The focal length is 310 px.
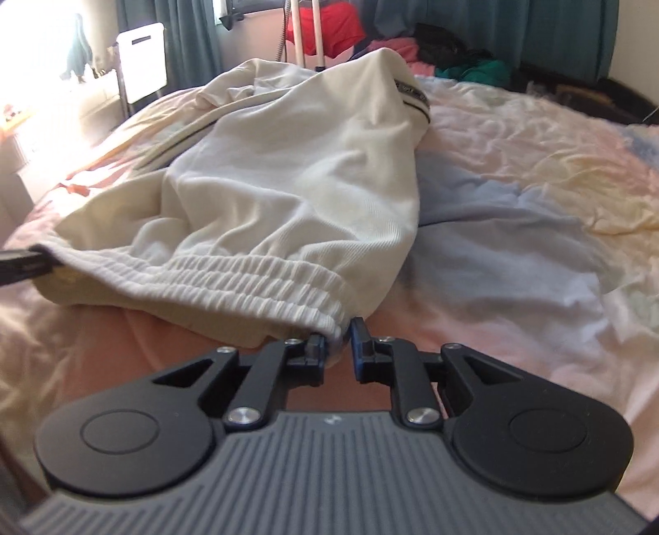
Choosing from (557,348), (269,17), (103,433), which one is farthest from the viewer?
(269,17)

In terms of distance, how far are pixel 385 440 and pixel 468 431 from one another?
0.057 ft

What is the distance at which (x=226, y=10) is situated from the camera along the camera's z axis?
1.318m

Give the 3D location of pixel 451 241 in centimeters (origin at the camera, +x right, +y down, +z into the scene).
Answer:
(10.1, -1.5, 25.4)

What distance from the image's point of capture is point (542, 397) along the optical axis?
0.057 metres

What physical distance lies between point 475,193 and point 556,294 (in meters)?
0.151

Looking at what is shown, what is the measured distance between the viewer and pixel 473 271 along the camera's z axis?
0.757ft

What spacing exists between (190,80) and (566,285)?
2101 mm

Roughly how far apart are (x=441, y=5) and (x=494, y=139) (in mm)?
1327

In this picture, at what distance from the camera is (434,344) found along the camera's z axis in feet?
0.621

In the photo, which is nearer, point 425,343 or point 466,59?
point 425,343

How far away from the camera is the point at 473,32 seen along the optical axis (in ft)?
3.837

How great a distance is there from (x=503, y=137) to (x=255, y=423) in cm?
53.8

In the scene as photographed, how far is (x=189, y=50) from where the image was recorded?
4.625ft

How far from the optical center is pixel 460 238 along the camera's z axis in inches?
10.11

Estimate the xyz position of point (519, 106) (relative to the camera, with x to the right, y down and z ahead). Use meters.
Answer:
(0.408, -0.338, 0.532)

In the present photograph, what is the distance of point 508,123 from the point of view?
0.475m

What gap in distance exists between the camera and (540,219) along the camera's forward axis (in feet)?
0.878

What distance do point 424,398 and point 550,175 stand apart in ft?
1.474

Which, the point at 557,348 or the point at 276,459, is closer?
the point at 276,459

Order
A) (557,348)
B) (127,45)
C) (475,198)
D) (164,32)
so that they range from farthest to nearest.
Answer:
(164,32) > (127,45) > (475,198) > (557,348)

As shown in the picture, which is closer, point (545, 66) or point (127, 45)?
point (127, 45)

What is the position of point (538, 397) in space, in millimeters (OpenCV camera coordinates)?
(50, 34, 57)
